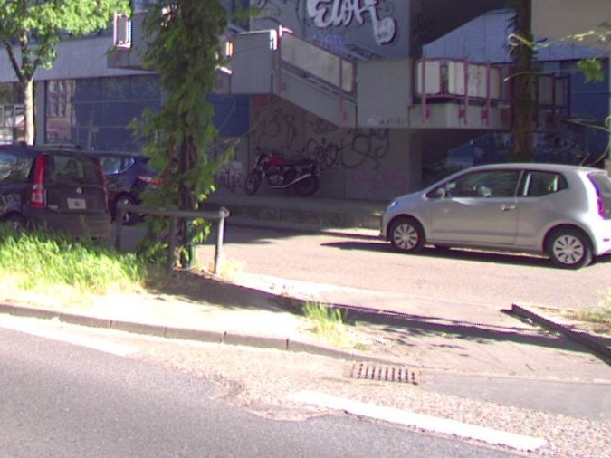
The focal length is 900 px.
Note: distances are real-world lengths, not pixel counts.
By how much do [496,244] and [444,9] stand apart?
31.7 feet

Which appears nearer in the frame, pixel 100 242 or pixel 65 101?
pixel 100 242

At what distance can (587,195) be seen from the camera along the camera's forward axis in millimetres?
14148

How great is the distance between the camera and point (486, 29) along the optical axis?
31924 mm

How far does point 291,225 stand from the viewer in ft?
63.3

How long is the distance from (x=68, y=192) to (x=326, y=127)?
11595 mm

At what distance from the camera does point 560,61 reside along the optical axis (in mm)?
30796

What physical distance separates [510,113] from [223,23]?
34.3 feet

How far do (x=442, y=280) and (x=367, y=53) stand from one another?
34.0 ft

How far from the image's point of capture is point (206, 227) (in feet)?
35.8

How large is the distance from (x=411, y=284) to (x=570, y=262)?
3.47m

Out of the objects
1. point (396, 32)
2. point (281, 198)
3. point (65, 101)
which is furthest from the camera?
point (65, 101)

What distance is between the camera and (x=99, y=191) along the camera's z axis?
12.2m

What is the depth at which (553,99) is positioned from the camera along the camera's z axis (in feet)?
73.8

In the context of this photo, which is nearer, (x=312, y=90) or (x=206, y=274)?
(x=206, y=274)

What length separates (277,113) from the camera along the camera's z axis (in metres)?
23.1

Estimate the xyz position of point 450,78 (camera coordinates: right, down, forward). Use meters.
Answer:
(2.61, -2.74, 17.71)

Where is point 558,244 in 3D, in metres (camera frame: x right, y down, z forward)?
(3.47, 0.17, 14.25)

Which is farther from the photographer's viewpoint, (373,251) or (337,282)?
(373,251)

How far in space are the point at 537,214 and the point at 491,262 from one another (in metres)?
1.01

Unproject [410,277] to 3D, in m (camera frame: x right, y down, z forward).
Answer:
(1.28, 0.58, 12.45)

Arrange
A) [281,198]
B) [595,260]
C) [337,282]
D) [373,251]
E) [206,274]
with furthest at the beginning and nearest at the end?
[281,198] > [373,251] > [595,260] > [337,282] > [206,274]

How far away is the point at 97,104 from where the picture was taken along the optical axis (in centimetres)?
3726
